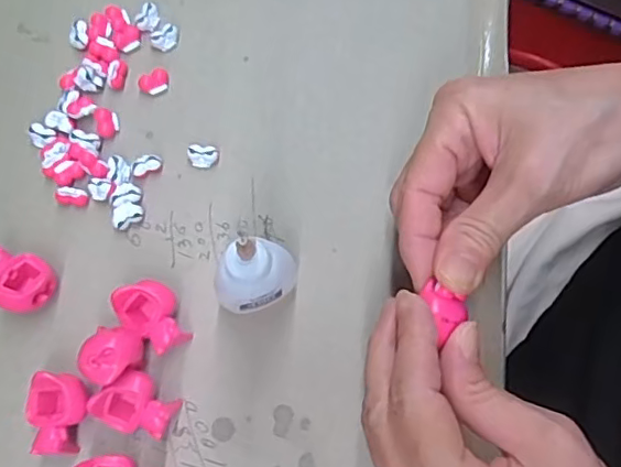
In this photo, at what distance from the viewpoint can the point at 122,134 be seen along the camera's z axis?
0.306 m

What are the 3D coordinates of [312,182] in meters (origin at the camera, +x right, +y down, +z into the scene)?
(0.001, -0.024, 0.301)

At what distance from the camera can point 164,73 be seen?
0.311 metres

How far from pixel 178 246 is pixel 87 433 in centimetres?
9.2

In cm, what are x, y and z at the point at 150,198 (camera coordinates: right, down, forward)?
(-7.6, -1.6, 29.8)

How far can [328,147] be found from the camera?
306 mm

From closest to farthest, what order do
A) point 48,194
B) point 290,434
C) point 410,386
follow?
point 410,386, point 290,434, point 48,194

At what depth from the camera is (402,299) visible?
0.231m

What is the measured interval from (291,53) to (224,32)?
36mm

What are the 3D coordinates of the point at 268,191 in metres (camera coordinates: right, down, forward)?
(-0.020, -0.020, 0.301)

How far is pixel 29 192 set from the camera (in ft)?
1.005

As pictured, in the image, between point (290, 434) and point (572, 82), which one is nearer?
point (572, 82)

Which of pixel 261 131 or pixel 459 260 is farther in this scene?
pixel 261 131

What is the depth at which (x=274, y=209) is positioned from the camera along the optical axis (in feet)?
0.981

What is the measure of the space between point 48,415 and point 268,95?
0.577ft

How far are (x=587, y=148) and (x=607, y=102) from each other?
0.70 inches

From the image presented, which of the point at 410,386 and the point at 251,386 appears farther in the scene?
the point at 251,386

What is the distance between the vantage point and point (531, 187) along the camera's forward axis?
22.7 cm

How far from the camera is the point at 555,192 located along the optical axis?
227 millimetres

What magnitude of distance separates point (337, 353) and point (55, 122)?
17.1 centimetres

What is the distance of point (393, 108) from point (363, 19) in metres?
0.050

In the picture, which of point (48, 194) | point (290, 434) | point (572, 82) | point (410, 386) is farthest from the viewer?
point (48, 194)

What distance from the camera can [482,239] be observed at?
236 millimetres
